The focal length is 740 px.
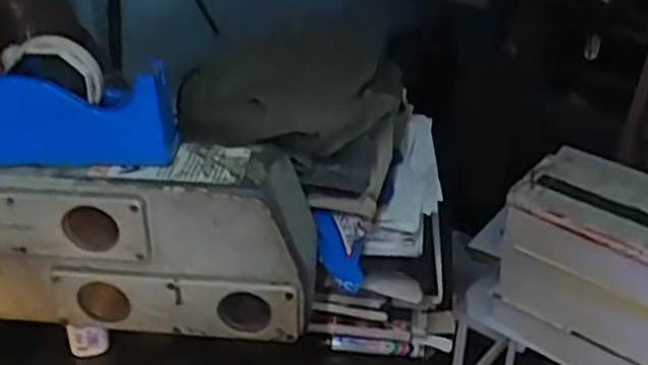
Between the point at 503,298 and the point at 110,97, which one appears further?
the point at 503,298

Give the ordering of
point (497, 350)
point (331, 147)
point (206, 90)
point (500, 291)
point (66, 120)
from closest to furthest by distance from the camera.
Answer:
point (66, 120) < point (331, 147) < point (206, 90) < point (500, 291) < point (497, 350)

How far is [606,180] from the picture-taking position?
1291 mm

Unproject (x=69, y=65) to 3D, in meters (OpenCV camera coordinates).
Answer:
(-0.225, -0.104, 0.663)

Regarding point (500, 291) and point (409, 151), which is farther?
point (500, 291)

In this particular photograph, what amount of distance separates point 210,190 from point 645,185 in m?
0.895

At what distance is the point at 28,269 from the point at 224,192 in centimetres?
21.8

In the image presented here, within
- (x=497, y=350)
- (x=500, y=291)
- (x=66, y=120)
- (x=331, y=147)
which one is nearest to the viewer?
(x=66, y=120)

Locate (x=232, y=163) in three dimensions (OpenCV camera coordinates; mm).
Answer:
(-86, -18, 703)

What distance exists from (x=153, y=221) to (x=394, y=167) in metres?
0.351

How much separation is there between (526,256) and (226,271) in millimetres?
731

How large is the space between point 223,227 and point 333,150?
0.505 ft

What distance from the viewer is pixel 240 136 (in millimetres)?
760

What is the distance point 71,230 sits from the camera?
0.685 metres

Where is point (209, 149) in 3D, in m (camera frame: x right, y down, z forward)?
(-0.111, -0.032, 0.726)

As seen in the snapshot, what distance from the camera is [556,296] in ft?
4.206

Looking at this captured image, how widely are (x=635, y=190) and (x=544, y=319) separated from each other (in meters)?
0.279

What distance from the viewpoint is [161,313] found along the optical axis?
2.377ft

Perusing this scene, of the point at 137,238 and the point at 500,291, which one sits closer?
the point at 137,238

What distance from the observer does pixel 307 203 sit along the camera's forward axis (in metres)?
0.774

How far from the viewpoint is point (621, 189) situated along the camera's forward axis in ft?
4.145

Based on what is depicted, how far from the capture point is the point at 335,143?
0.761 metres

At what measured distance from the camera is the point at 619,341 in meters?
1.241
